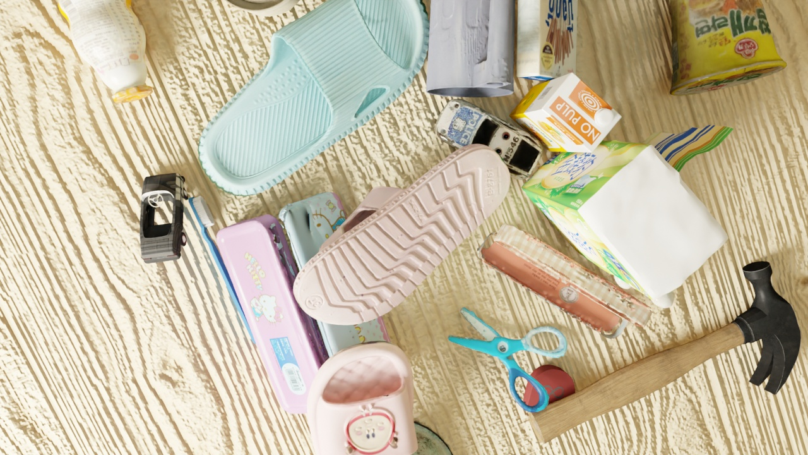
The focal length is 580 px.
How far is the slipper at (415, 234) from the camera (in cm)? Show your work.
Edges: (313, 318), (486, 146)
Real size across the view ≈ 24.1 cm
Apparent size = √((486 - 313)² + (318 - 146)²) = 244 px
Distance from the camera = focal length × real size / apparent size = 580 × 24.1 / 244 = 57.3 cm
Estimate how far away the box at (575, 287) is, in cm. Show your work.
Edges: (489, 234), (642, 326)
Real size across the view ≈ 18.6 cm
Apparent size = √((642 - 489)² + (326 - 234)²) = 179 px
Distance from the camera = focal length × real size / apparent size = 580 × 18.6 / 179 = 60.3 cm
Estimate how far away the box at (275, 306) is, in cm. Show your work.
Edges: (238, 224), (305, 412)
Real size across the view ≈ 20.5 cm
Apparent size = √((305 - 238)² + (412 - 224)²) = 200 px
Distance from the camera = focal length × real size / apparent size = 580 × 20.5 / 200 = 59.5 cm
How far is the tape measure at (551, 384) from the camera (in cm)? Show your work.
Edges: (525, 388), (575, 388)
Real size across the view ≈ 5.6 cm
Apparent size = 575 - 525 = 50 px
Distance from the camera = focal length × real size / apparent size = 580 × 5.6 / 50 = 65.0 cm
